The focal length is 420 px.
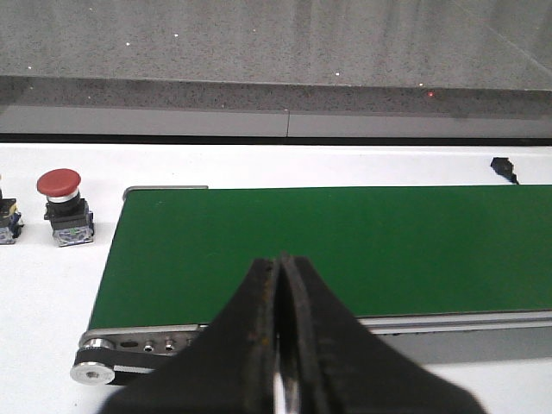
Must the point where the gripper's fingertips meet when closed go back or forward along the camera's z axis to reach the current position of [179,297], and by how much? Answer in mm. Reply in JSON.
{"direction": "forward", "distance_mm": 201}

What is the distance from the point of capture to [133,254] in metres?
0.35

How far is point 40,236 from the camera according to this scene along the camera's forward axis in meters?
0.45

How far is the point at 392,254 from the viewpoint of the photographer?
0.36 m

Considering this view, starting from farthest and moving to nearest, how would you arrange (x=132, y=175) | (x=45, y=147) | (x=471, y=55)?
(x=471, y=55), (x=45, y=147), (x=132, y=175)

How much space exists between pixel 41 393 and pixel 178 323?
130mm

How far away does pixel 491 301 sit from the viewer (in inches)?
13.02

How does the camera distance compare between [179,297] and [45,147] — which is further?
[45,147]

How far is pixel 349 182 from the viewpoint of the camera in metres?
0.56

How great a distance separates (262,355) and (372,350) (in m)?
0.02

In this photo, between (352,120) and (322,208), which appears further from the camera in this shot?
(352,120)

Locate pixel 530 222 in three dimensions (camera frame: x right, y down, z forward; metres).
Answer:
(0.239, 0.031, 0.406)

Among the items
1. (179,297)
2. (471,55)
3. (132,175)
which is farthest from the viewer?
(471,55)

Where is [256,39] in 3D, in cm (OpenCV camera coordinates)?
(-3.1, -23.4, 66.4)

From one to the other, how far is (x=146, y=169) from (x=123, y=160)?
37mm

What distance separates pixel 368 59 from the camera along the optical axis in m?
0.63

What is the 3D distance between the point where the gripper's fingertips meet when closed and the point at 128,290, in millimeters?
235

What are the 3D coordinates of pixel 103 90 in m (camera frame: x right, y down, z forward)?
(-0.218, -0.125, 0.541)

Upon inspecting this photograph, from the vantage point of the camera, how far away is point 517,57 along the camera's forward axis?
2.185ft

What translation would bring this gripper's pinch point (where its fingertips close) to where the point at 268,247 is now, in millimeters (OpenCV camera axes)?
(-6, 17, 245)

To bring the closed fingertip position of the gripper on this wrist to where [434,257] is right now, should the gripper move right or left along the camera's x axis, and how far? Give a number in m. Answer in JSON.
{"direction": "right", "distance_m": 0.134}

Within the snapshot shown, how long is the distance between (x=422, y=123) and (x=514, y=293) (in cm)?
32.3

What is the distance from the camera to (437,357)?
0.37 metres

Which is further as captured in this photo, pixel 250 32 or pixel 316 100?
pixel 250 32

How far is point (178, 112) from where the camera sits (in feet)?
1.88

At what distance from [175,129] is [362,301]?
37.7cm

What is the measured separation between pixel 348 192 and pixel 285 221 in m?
0.08
